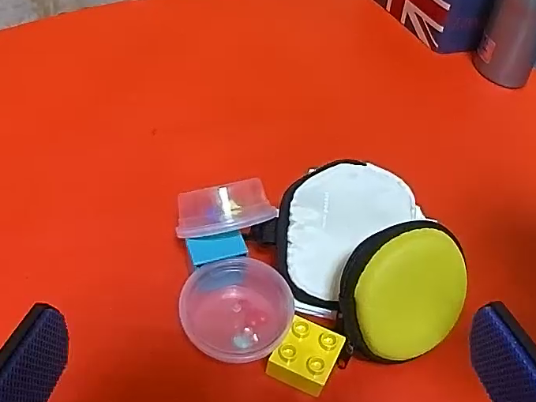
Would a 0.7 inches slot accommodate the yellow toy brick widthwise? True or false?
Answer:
false
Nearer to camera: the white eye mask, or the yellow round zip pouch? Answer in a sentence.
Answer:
Between the white eye mask and the yellow round zip pouch, the one more in the foreground is the yellow round zip pouch.
